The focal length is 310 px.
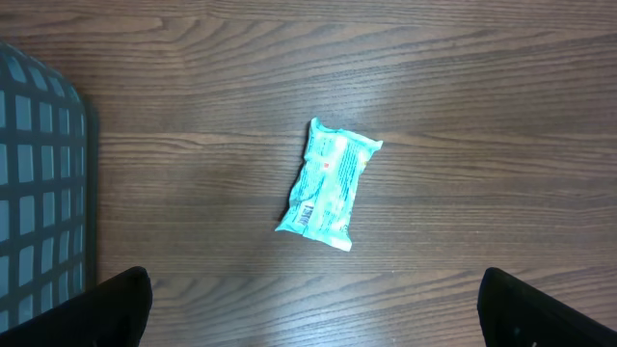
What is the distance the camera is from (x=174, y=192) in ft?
1.131

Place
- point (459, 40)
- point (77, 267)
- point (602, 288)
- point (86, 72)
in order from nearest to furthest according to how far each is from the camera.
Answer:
1. point (77, 267)
2. point (86, 72)
3. point (459, 40)
4. point (602, 288)

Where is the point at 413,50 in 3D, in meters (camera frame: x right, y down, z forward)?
(0.118, -0.141, 0.354)

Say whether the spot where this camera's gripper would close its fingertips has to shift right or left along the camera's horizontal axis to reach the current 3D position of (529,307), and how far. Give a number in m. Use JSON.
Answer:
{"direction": "right", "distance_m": 0.051}

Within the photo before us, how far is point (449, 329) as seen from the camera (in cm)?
37.6

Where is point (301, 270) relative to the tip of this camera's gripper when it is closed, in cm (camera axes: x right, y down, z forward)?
(-0.8, 7.6, 26.4)

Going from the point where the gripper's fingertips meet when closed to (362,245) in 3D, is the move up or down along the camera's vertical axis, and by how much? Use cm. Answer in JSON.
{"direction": "down", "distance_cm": 4.8}

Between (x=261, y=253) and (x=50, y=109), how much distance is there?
0.234 m

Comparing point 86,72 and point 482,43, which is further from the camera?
point 482,43

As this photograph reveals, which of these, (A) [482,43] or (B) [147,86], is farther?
(A) [482,43]

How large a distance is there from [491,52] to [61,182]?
1.489ft

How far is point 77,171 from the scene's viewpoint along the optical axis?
0.280m

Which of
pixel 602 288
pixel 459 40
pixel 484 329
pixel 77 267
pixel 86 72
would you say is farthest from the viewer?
pixel 602 288

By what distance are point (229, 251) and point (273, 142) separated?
13.2 centimetres

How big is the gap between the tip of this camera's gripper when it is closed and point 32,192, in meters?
0.236

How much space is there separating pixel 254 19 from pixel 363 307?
1.148 ft

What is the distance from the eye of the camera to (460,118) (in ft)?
1.188

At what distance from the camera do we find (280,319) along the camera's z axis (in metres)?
0.361

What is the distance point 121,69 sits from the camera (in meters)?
0.334

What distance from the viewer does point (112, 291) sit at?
0.260 ft

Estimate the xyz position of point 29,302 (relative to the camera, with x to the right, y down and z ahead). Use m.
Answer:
(-0.202, 0.092, 0.224)

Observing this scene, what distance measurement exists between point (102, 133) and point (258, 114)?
17.0 centimetres

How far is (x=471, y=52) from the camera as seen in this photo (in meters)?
0.359

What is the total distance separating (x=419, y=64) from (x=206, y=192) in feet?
0.920

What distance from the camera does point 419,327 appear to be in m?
0.373

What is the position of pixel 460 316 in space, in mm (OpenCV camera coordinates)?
(183, 172, 376)
